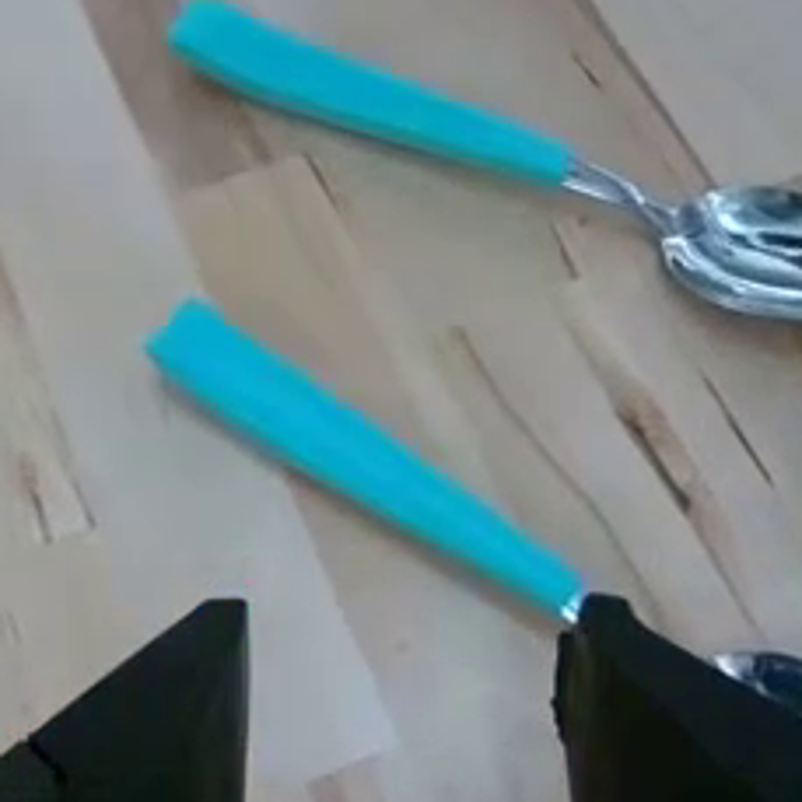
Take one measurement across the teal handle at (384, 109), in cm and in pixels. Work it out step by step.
Actual span ~ 10.9 cm
Opposite edges: (177, 24), (559, 182)
Apparent span = sqrt((559 - 177)**2 + (182 - 24)**2) = 413 px
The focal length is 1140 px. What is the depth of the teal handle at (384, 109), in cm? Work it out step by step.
Distance = focal length * actual span / apparent span = 1140 * 10.9 / 413 = 30.1 cm
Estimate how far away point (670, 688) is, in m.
0.084
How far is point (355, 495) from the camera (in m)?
0.250
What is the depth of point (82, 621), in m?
0.247
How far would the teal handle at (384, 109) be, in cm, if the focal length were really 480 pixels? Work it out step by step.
Distance = focal length * actual span / apparent span = 480 * 10.9 / 413 = 12.7 cm
